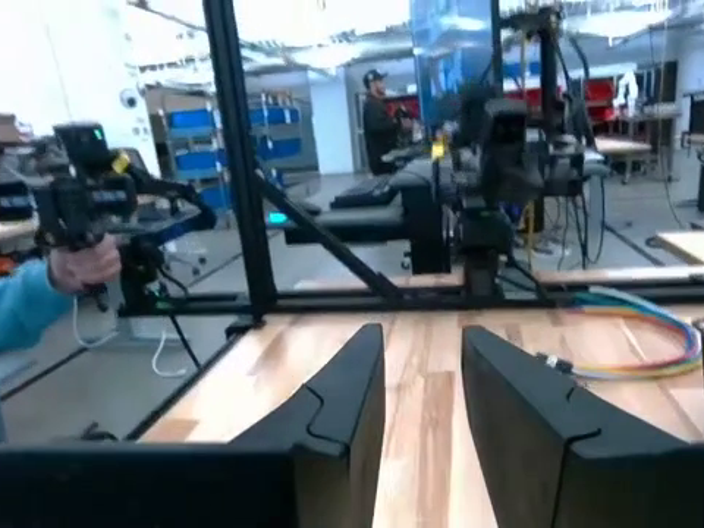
larger camera distance the spot at (x=490, y=464) or the spot at (x=625, y=110): The spot at (x=625, y=110).
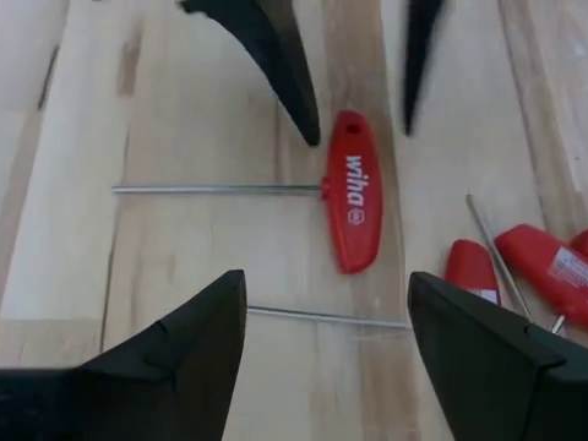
larger camera distance the spot at (x=278, y=26) or the spot at (x=529, y=417): The spot at (x=278, y=26).
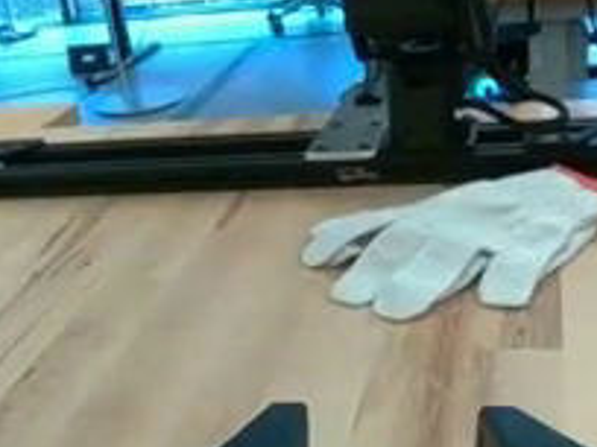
larger camera distance the spot at (x=162, y=325) or the spot at (x=557, y=360): The spot at (x=162, y=325).
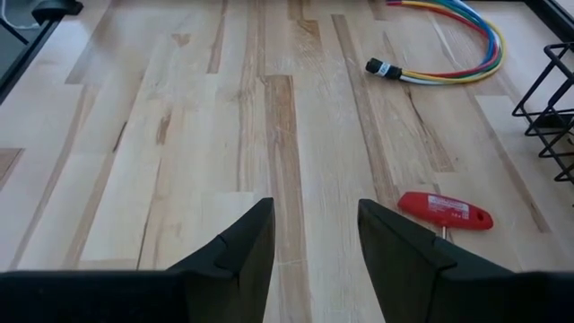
larger camera distance the spot at (x=268, y=55) or the spot at (x=292, y=224): The spot at (x=268, y=55).
